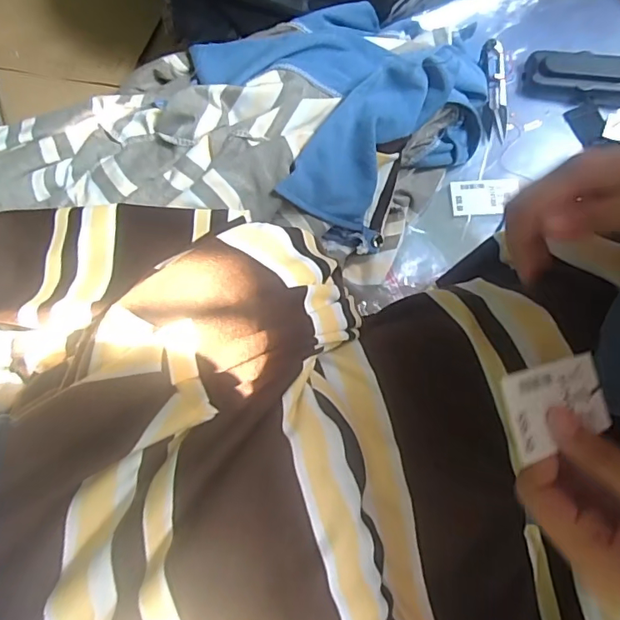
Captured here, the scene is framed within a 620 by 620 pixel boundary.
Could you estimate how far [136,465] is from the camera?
245 millimetres

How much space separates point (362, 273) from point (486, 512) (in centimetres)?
22.3

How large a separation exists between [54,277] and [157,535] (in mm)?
255

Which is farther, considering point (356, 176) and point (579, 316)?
point (356, 176)

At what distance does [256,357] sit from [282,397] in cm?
2.4

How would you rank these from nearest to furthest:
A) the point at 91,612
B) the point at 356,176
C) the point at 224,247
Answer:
the point at 91,612 < the point at 224,247 < the point at 356,176

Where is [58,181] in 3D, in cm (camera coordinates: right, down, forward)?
(-22.8, -11.9, 44.2)

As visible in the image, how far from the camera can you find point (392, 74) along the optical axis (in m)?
0.40

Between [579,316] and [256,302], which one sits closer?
[256,302]

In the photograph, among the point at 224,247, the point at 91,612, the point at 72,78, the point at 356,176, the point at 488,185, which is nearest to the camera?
the point at 91,612

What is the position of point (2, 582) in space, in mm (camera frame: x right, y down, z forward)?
(-132, 114, 238)

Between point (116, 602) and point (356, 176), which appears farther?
point (356, 176)

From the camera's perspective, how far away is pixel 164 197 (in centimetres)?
40.3

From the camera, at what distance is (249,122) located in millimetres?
401

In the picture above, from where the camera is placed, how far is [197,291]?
27.2 cm

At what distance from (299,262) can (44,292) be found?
23.8cm

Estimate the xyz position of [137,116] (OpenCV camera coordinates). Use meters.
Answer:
(-0.153, -0.173, 0.422)

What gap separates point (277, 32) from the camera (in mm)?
429

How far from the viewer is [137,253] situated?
0.40 m

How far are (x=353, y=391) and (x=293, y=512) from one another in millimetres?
73

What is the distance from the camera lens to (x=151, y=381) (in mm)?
245

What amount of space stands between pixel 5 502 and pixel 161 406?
0.259ft

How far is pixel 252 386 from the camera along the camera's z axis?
0.830ft
